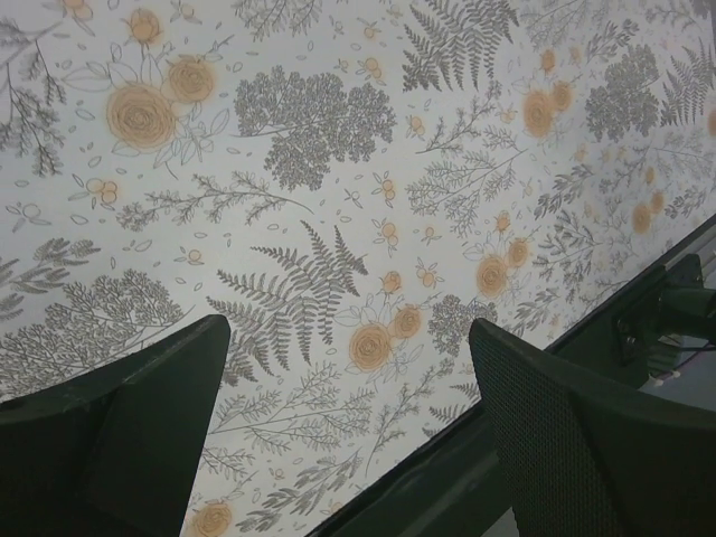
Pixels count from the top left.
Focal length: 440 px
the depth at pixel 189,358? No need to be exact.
0.12 meters.
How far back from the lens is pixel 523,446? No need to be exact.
0.10 meters.
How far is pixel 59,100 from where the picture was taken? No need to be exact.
0.25 meters.
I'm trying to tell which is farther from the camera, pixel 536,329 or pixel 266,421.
Pixel 536,329.
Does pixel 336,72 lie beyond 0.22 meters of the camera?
Yes.
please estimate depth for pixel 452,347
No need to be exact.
0.41 meters.
